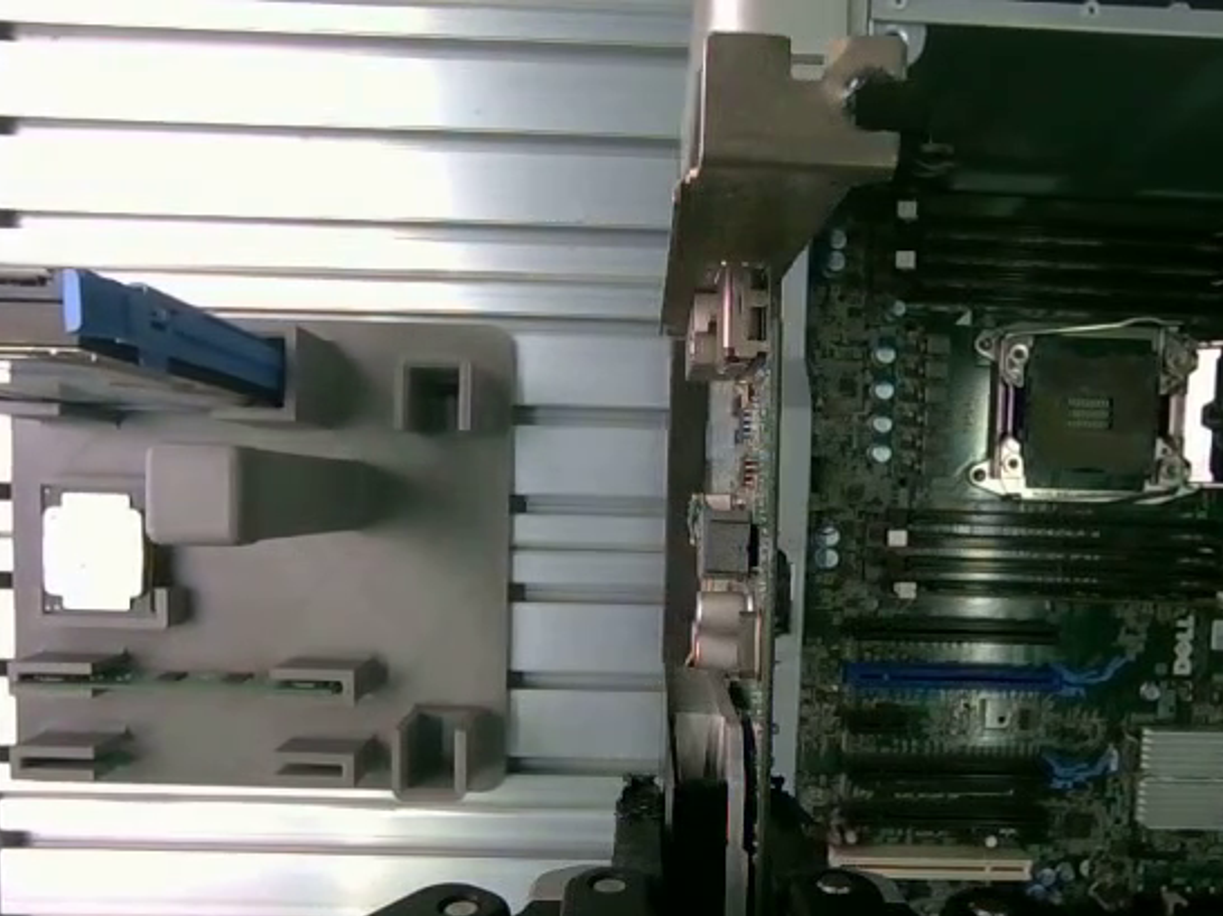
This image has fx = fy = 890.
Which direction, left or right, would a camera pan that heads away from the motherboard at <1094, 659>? Left.
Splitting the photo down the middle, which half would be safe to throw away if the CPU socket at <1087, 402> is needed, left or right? Left.
